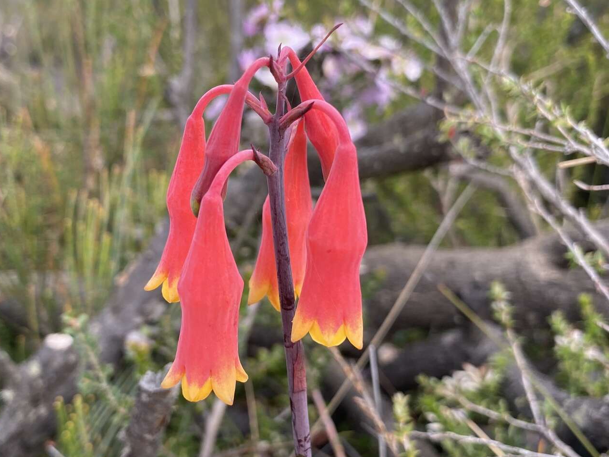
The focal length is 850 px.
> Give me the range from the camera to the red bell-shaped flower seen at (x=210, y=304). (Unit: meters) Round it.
0.17
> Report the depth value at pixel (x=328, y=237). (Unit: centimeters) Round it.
17
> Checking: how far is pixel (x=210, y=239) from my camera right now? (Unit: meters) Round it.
0.17
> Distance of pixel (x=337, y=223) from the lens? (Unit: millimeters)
171
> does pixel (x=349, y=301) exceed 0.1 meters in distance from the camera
yes
